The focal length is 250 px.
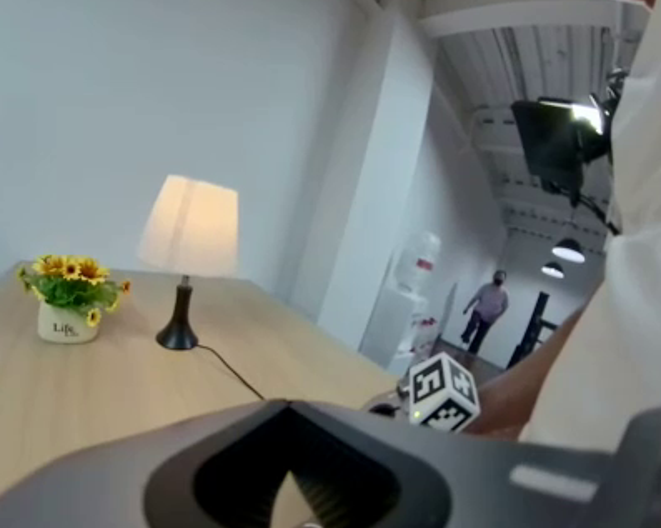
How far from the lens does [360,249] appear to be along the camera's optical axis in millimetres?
1312

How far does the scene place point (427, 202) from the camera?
2.261 meters

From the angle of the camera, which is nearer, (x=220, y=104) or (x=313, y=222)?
(x=220, y=104)

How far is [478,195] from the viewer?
3.213 m

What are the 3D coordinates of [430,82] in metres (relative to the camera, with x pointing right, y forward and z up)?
(0.695, 1.456, 1.173)

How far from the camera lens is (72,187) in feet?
1.783

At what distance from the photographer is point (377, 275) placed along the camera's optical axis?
1.472 m

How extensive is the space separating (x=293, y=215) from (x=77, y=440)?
1.179 m

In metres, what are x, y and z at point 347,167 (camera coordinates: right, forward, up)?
(0.094, 1.250, 0.487)

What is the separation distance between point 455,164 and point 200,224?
284.5cm

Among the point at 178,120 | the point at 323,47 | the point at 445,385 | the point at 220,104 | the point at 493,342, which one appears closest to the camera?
the point at 445,385

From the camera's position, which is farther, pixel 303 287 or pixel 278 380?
pixel 303 287

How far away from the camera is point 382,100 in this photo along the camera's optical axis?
3.899ft

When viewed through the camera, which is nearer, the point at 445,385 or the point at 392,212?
the point at 445,385

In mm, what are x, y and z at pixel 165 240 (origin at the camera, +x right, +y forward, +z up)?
(-267, 354, 42)

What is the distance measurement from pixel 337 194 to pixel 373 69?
0.739m

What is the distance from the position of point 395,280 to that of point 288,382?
1.542 metres

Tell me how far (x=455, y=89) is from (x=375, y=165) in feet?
5.784

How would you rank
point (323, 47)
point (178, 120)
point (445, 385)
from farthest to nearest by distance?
point (323, 47), point (178, 120), point (445, 385)

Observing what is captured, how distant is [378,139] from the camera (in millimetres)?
1231

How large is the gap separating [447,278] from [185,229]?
121.60 inches

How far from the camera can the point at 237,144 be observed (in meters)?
0.947

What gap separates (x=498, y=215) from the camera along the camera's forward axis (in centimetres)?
391.2
